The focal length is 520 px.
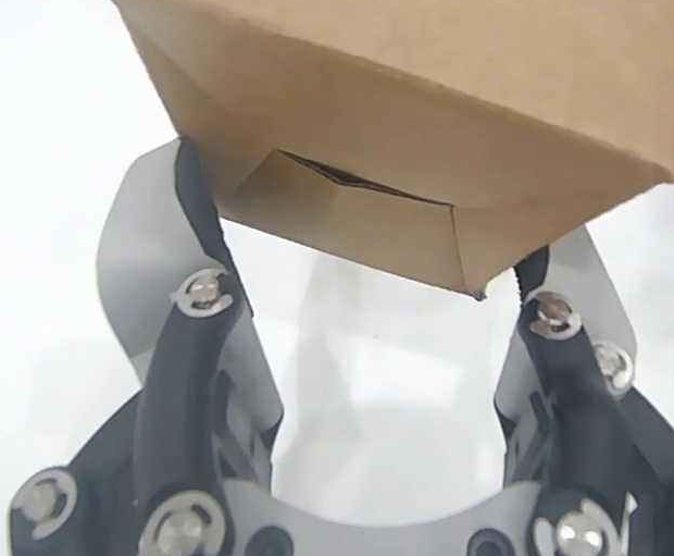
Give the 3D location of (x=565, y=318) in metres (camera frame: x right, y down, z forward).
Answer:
(0.041, 0.007, 0.092)

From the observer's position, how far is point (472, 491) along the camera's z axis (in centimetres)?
22.8

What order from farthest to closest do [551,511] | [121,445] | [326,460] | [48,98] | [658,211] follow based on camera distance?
[48,98]
[658,211]
[326,460]
[121,445]
[551,511]

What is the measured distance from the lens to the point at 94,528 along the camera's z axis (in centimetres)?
7.8

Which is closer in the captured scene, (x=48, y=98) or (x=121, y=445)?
(x=121, y=445)

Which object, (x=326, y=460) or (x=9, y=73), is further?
(x=9, y=73)

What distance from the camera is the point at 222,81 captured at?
8.3 centimetres

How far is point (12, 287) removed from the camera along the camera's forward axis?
26.6 centimetres

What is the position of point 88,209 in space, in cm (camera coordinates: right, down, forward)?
(-13.0, -3.6, 28.1)

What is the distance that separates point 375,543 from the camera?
0.07 m

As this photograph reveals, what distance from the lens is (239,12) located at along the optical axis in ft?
0.22

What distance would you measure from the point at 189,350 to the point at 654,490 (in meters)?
0.07

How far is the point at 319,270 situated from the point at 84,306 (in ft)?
0.37

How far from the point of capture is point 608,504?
2.64 inches

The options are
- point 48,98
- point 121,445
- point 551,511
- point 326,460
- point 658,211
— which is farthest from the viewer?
point 48,98

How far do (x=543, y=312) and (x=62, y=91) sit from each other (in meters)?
0.32

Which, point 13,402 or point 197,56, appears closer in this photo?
point 197,56

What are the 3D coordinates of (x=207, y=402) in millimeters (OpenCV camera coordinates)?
(-18, 17, 78)

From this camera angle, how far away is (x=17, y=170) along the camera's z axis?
0.955 feet

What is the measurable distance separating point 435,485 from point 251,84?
19.6 cm

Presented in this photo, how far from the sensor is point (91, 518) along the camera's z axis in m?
0.08

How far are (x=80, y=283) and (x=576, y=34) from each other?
10.14 inches

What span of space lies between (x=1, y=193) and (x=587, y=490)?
1.027 feet
